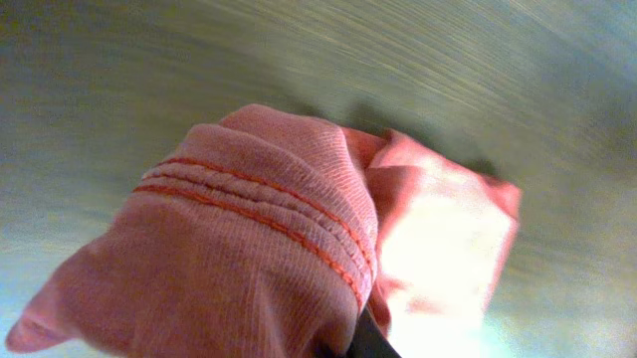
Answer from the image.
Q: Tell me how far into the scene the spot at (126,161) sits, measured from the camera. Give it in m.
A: From the viewpoint of this photo, the spot at (126,161) is 0.211m away.
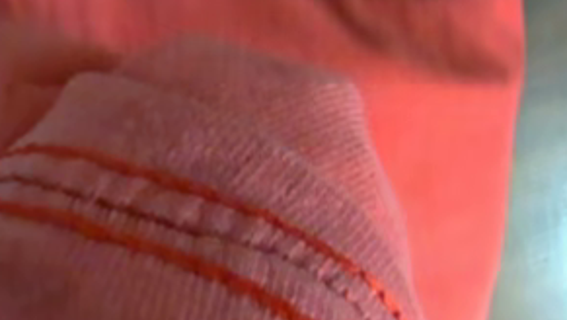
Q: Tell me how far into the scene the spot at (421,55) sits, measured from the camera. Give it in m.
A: From the viewpoint of this photo, the spot at (421,55) is 0.224m away.
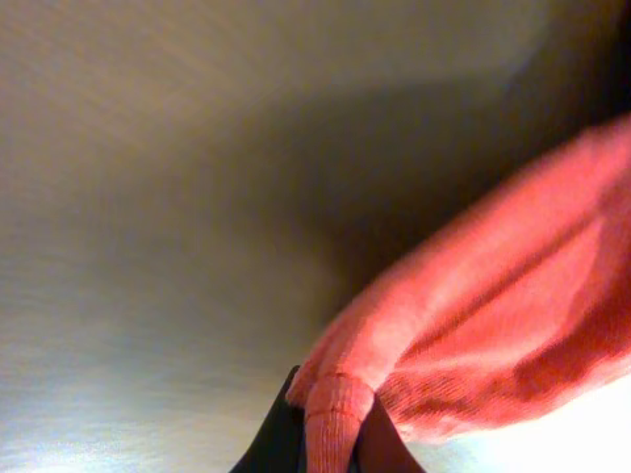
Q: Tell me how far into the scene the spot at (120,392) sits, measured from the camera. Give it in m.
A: From the viewpoint of this photo, the spot at (120,392) is 0.132m away.
